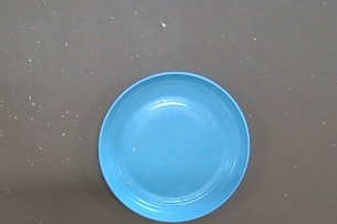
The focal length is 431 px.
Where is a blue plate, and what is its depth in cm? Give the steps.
Location: (174, 147)
Opposite edges: (98, 147), (249, 147)
Span in the image = 249 - 98 = 151 px
Actual span: about 19.8 cm
Depth = focal length * actual span / span in the image = 431 * 19.8 / 151 = 56.5 cm
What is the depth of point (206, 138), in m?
0.572
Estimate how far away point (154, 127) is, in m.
0.569
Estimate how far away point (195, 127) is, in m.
0.570
